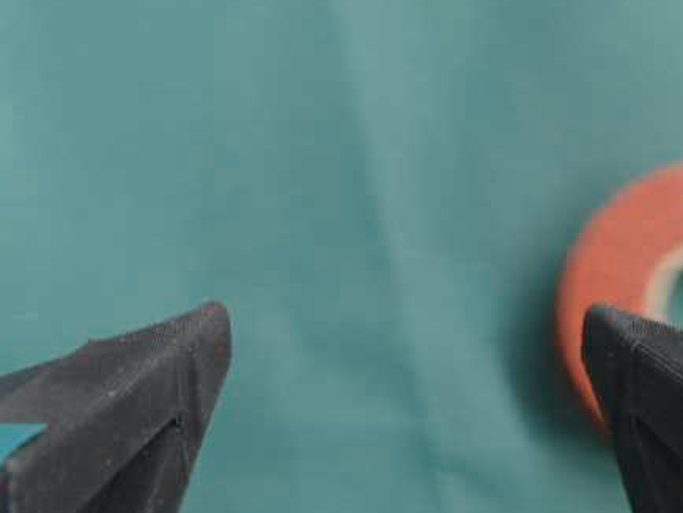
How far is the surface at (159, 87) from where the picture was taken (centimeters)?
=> 25.8 cm
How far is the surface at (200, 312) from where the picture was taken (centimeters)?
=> 15.8 cm
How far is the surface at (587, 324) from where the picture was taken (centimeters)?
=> 16.0 cm
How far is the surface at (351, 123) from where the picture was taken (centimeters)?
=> 25.5 cm
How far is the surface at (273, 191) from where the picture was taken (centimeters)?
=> 25.1 cm
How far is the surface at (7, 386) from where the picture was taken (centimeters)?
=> 12.2 cm
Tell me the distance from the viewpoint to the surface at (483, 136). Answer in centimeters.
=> 25.3 cm
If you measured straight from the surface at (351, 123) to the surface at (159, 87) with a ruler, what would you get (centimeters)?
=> 5.0 cm
